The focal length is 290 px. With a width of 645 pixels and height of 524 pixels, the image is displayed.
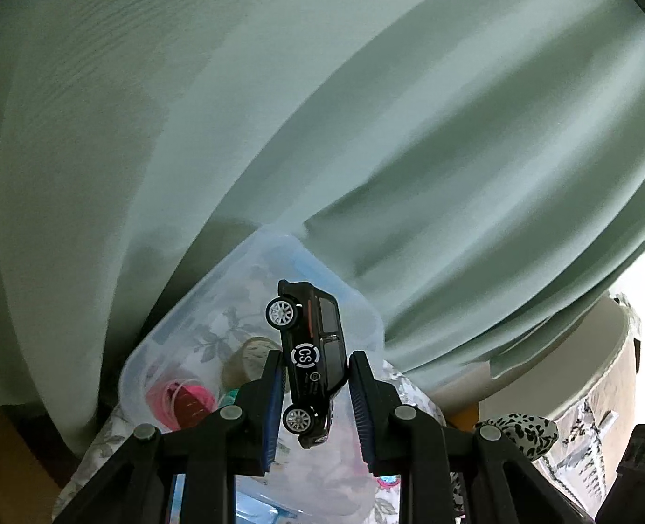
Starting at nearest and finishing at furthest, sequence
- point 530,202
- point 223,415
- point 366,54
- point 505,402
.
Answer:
point 223,415 → point 366,54 → point 530,202 → point 505,402

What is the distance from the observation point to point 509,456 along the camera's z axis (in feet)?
0.172

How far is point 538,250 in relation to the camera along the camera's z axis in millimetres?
422

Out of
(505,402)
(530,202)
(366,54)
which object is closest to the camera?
(366,54)

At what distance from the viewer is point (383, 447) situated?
0.222ft

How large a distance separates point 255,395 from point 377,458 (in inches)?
1.84

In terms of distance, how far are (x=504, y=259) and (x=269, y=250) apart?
42.3 cm

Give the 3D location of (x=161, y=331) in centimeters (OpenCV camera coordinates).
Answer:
(-11.8, 4.9, 18.3)

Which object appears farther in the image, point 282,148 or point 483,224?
point 483,224

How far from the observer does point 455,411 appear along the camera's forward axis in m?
0.652

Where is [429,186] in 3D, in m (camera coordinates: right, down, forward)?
(0.169, -0.121, 0.423)

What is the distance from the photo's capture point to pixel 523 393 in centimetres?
51.3

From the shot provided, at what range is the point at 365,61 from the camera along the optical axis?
0.279 meters

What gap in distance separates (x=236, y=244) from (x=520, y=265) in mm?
498

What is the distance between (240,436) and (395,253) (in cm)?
45.9

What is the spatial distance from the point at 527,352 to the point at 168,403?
665mm

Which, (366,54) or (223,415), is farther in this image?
(366,54)

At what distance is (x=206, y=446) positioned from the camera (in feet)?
0.197

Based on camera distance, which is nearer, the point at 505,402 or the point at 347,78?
the point at 347,78

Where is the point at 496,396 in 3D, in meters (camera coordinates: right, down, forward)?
(0.448, 0.330, 0.576)

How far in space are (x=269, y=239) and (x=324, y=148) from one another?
0.481 ft

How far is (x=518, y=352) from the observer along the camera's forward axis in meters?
0.513

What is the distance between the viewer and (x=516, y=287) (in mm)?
454
